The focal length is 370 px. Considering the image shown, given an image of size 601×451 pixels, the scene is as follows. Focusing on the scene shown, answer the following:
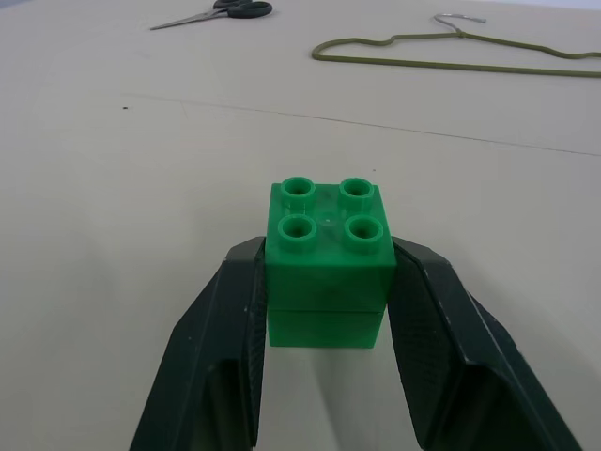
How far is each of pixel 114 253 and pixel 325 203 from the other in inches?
3.24

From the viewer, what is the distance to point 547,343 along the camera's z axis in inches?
4.21

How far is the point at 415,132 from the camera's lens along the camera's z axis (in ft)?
0.677

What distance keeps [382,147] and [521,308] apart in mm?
105

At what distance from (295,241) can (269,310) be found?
2.4 centimetres

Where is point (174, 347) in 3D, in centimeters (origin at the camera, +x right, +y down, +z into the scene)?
(-2.2, 2.1, 6.4)

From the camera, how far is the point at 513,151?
193mm

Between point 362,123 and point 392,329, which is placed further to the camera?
point 362,123

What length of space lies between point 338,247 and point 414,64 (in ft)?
0.821

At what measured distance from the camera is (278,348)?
0.104 meters

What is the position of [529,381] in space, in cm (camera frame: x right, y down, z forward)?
(3.8, 2.6, 6.1)

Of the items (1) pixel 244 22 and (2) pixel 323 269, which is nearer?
(2) pixel 323 269

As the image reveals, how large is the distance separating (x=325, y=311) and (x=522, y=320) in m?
0.063

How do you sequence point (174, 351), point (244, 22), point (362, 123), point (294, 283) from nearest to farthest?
point (174, 351), point (294, 283), point (362, 123), point (244, 22)

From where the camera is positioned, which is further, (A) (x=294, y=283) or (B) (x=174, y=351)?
(A) (x=294, y=283)

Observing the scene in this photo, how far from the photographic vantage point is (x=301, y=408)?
0.092 metres

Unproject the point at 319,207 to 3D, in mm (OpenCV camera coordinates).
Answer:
(5, -5, 100)

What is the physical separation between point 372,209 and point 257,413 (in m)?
0.057

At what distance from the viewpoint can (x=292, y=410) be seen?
9.2 cm

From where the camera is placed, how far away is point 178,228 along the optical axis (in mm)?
141

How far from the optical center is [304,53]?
304mm

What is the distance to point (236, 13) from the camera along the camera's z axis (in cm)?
38.9

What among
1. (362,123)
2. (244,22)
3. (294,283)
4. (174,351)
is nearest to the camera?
(174,351)
